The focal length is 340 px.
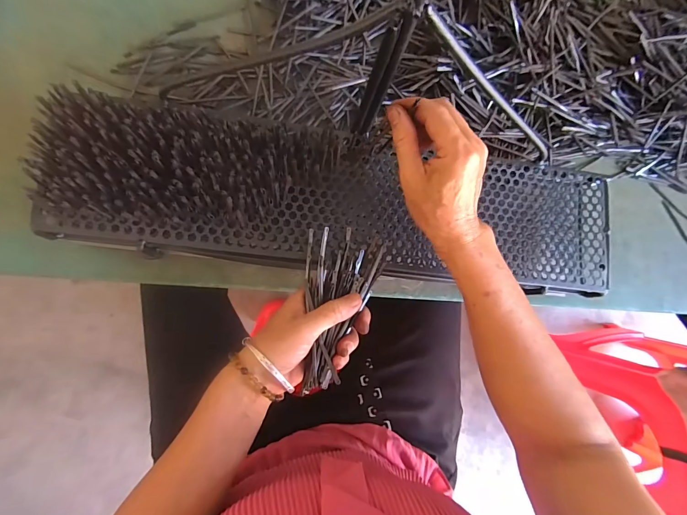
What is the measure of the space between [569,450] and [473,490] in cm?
94.6

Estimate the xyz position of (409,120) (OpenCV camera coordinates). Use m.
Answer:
(0.052, -0.109, 0.274)

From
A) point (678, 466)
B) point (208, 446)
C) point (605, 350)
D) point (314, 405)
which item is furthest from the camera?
point (605, 350)

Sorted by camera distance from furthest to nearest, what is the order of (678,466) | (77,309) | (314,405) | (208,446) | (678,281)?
1. (77,309)
2. (678,466)
3. (678,281)
4. (314,405)
5. (208,446)

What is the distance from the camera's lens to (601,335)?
105.5cm

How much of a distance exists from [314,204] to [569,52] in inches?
16.02

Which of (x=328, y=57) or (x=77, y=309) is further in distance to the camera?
(x=77, y=309)

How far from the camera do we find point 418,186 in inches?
10.95

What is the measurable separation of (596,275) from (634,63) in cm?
30.8

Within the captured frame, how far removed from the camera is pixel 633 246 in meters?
0.507

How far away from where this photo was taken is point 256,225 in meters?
0.346

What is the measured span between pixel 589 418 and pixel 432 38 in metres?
0.481

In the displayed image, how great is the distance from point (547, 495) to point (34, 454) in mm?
1177

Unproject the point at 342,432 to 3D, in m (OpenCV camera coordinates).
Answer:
(-0.002, 0.214, 0.420)

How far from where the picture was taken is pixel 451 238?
0.288 meters

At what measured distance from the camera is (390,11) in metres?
0.227

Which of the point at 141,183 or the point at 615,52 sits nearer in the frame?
the point at 141,183

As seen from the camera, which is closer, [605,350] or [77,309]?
[77,309]

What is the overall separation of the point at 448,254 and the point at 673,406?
2.566 ft

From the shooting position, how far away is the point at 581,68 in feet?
1.501

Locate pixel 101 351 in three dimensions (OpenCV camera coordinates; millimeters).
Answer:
(-650, 253, 924)

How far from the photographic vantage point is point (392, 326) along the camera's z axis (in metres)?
0.499

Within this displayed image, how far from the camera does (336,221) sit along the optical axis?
362 mm
